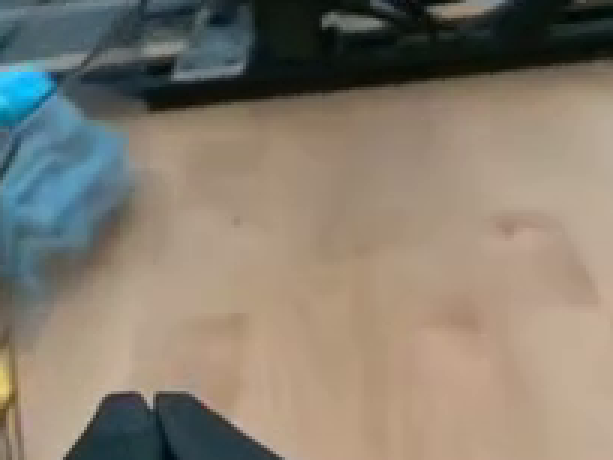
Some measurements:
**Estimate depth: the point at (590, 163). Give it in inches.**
22.1

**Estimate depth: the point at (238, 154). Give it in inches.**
24.6

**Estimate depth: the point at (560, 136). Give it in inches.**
23.6

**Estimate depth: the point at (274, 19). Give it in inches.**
27.2

